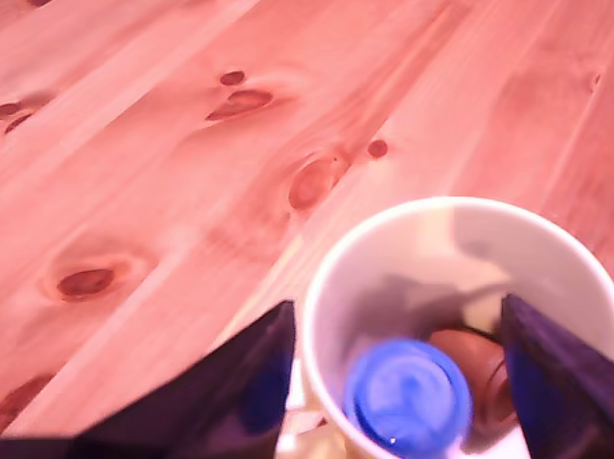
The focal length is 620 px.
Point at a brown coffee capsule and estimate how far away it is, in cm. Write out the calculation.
Location: (477, 355)
Edges: (457, 329), (508, 429)
Span in the image = sqrt((508 - 457)^2 + (429 - 329)^2) = 112 px
True span: about 3.7 cm
Depth = focal length * true span / span in the image = 620 * 3.7 / 112 = 20.5 cm
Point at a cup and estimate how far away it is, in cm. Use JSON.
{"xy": [431, 264], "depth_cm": 20.0}
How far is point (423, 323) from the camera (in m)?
0.220
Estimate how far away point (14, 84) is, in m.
0.376
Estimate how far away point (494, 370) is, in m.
0.211
